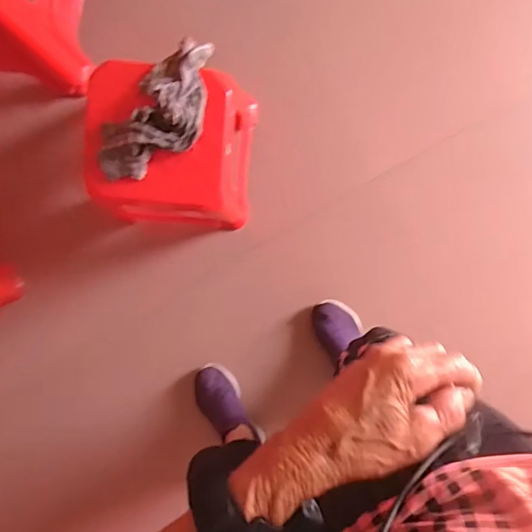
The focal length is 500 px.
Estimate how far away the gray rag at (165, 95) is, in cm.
84.8
